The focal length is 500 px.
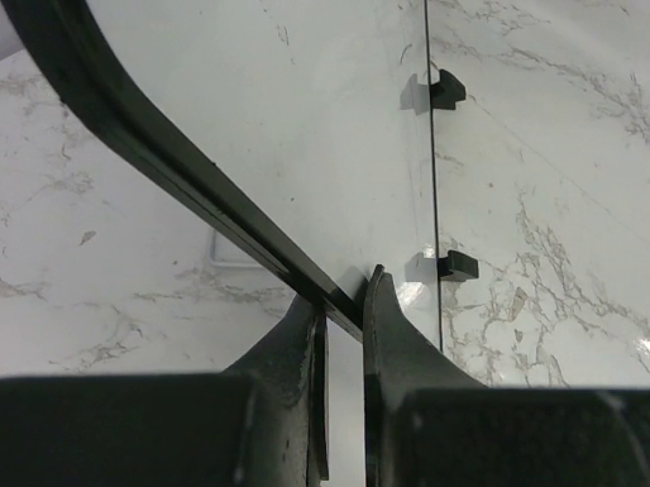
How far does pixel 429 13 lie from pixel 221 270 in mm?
296

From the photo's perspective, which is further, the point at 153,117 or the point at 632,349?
the point at 632,349

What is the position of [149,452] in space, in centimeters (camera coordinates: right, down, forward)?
(-1.3, 1.5, 3.7)

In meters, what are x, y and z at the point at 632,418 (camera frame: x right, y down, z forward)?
(0.023, 0.013, 0.035)

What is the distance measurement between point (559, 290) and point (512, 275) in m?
0.035

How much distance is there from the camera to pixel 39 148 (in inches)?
14.25

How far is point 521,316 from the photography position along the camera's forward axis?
33.1cm

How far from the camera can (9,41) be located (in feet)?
1.289

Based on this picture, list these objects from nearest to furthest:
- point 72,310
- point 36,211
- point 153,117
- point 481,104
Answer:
1. point 153,117
2. point 72,310
3. point 36,211
4. point 481,104

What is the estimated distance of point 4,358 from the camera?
0.307 m

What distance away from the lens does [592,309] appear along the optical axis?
33.5cm

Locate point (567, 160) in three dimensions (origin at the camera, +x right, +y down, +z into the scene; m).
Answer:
(0.194, -0.067, 0.382)

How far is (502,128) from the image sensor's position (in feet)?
1.281

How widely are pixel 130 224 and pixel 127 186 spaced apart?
3.0 cm

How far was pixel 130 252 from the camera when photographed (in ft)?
1.103

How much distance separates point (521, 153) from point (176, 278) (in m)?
0.275

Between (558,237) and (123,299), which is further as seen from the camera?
(558,237)

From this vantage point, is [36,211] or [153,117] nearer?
[153,117]

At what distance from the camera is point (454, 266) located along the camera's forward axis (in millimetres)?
307

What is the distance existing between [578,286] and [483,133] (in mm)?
138

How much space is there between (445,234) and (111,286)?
0.227 meters

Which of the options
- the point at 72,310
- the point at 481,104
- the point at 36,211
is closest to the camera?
the point at 72,310

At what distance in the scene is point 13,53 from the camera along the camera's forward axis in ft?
1.294
